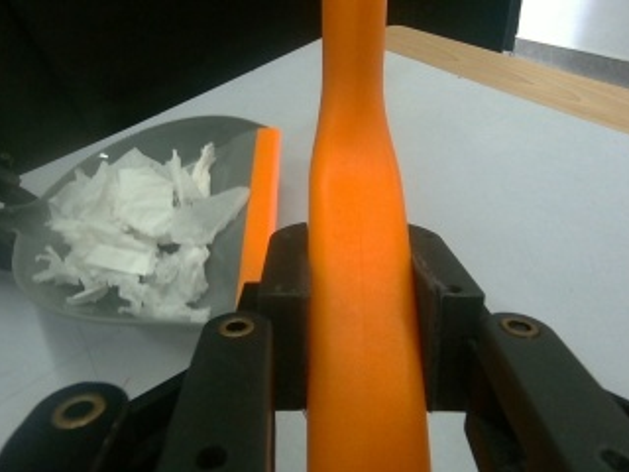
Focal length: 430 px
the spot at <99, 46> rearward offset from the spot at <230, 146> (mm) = 651
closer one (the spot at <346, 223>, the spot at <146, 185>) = spot at <346, 223>
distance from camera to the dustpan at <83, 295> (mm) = 228
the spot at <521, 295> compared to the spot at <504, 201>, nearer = spot at <521, 295>
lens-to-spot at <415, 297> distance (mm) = 85
